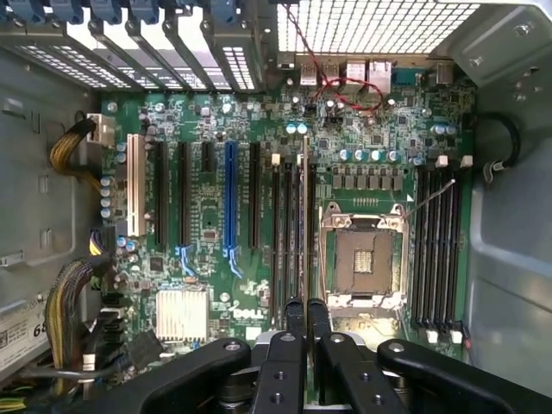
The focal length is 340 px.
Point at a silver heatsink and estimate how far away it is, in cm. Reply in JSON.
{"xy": [182, 314], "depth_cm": 29.6}
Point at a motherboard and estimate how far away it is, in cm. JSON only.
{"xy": [207, 224], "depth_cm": 30.0}
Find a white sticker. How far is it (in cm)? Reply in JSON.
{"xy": [21, 332], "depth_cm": 22.5}
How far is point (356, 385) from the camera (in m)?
0.080
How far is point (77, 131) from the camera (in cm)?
23.3
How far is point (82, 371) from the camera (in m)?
0.229
